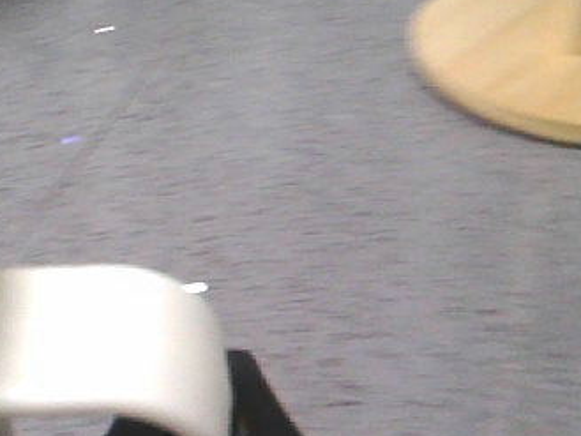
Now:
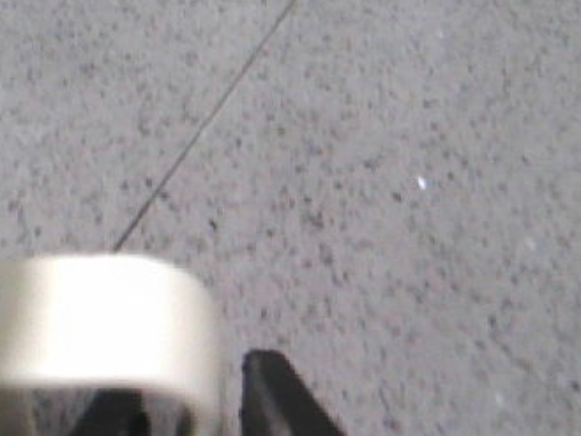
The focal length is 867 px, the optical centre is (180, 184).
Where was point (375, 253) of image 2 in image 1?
hidden
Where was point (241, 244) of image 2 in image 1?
hidden
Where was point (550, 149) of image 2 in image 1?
[300, 249]
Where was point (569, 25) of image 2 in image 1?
[326, 144]
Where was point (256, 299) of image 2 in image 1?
hidden
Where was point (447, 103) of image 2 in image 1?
[221, 216]
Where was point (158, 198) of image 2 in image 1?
out of view
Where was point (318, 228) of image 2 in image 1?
hidden
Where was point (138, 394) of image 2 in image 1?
on the gripper
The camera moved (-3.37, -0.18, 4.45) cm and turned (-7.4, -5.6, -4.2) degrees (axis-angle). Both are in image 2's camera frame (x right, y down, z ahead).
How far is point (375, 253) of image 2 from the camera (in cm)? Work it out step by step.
Match in image 1: hidden, so can't triangulate
Estimated depth: about 21.5 cm
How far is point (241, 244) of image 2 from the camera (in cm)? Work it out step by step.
Match in image 1: hidden, so can't triangulate
Estimated depth: about 21.8 cm
